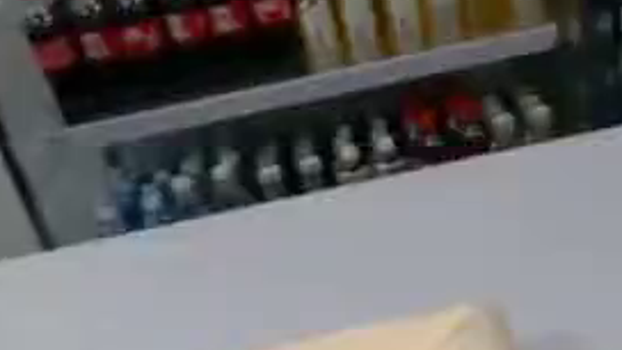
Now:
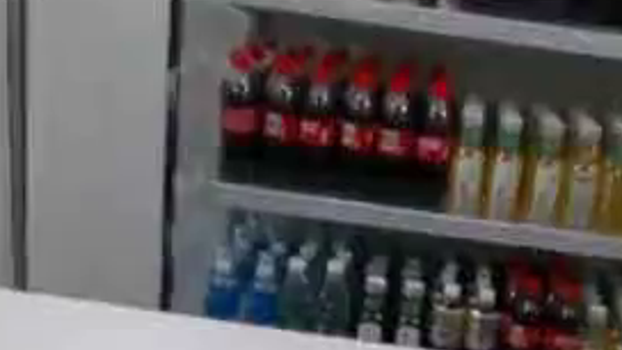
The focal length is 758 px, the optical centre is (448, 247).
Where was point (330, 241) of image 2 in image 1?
[211, 149]
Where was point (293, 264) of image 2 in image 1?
[177, 184]
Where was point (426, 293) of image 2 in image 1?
[325, 166]
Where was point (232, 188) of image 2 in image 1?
[81, 130]
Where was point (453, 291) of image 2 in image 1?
[351, 153]
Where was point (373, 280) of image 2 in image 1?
[266, 171]
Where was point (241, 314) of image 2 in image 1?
hidden
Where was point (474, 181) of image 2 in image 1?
[328, 30]
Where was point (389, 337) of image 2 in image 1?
hidden
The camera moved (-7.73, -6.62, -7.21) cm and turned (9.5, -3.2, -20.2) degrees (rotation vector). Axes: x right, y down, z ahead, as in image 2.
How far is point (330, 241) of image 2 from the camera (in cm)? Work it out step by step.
Same point in image 1: (211, 149)
Lens distortion: small
Without the rotation = (211, 149) rotated by (-9.5, 3.2, 20.2) degrees = (284, 207)
Disparity in x = 284 − 330 = -46 px
Pixels from centre = 284 − 448 = -164 px
Depth = (focal length × move right − pixels from centre × move ahead) ÷ disparity = (758 × (-7.73) − (-164) × (-7.21)) ÷ (-46) = (-5859.34 − 1182.44) ÷ (-46) = -7041.78 ÷ (-46) = 153.1 cm
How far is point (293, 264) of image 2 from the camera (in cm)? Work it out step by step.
Same point in image 1: (177, 184)
Lens distortion: small
Without the rotation = (177, 184) rotated by (-9.5, 3.2, 20.2) degrees = (241, 227)
Disparity in x = 241 − 293 = -52 px
Pixels from centre = 241 − 448 = -207 px
Depth = (focal length × move right − pixels from centre × move ahead) ÷ disparity = (758 × (-7.73) − (-207) × (-7.21)) ÷ (-52) = (-5859.34 − 1492.47) ÷ (-52) = -7351.81 ÷ (-52) = 141.4 cm
